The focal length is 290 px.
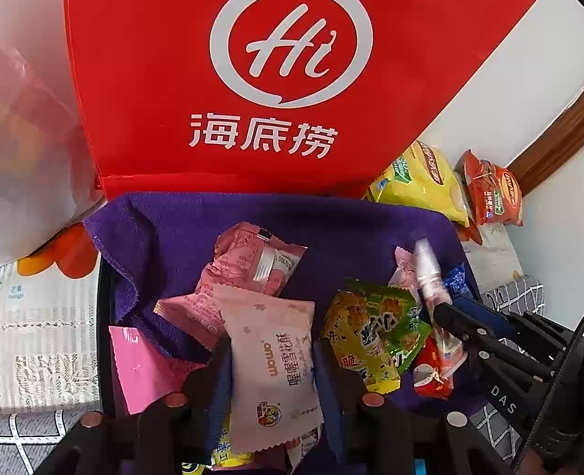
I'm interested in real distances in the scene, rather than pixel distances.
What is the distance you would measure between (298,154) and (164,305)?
0.433 feet

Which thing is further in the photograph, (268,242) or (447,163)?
(447,163)

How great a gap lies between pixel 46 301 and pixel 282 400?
0.614 ft

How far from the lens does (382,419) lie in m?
0.06

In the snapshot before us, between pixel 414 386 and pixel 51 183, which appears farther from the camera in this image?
pixel 414 386

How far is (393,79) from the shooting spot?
0.474 feet

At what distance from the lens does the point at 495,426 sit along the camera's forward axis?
0.706ft

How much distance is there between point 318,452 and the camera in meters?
0.15

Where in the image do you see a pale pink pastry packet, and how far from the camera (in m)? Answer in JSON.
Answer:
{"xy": [274, 370], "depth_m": 0.108}

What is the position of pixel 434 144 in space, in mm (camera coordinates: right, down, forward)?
(216, -146, 379)

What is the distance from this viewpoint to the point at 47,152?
132 mm

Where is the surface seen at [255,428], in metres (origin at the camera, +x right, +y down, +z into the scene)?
(-0.014, 0.078, 0.098)

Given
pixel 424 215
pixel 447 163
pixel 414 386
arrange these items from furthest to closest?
pixel 447 163 > pixel 424 215 > pixel 414 386

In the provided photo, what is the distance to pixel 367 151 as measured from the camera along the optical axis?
201mm

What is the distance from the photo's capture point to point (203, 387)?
76mm

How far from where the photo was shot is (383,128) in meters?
0.18

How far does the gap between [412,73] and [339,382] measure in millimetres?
167

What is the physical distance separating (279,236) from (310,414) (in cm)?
14.9
